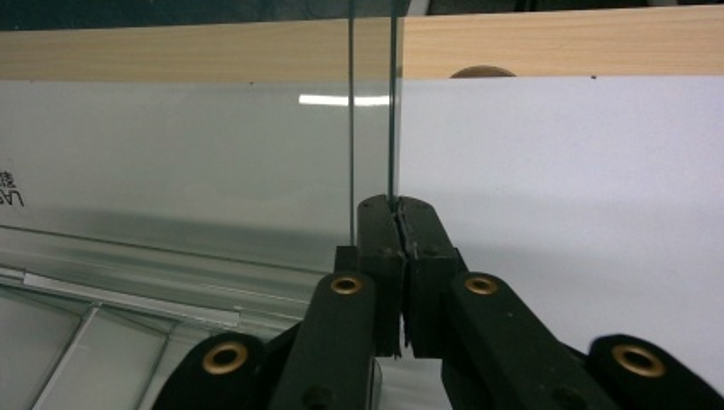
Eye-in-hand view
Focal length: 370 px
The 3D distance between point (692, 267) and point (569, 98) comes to 93 mm.
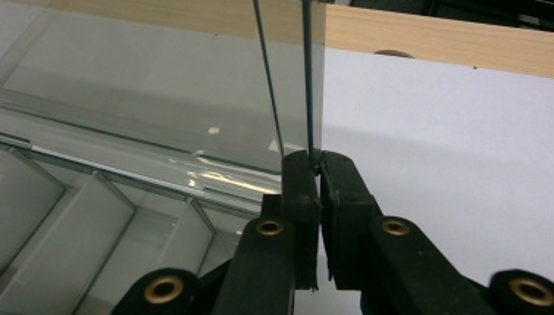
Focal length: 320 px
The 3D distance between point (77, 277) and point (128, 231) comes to 32 mm.
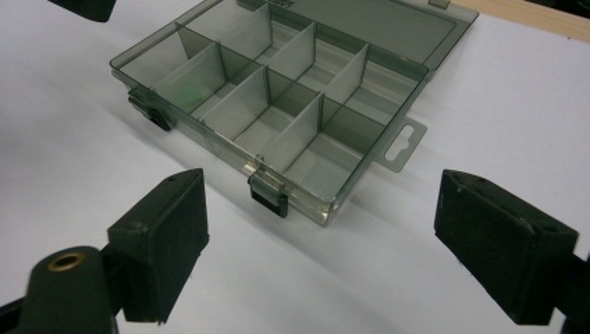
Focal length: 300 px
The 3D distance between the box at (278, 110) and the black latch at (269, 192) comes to 91 mm.
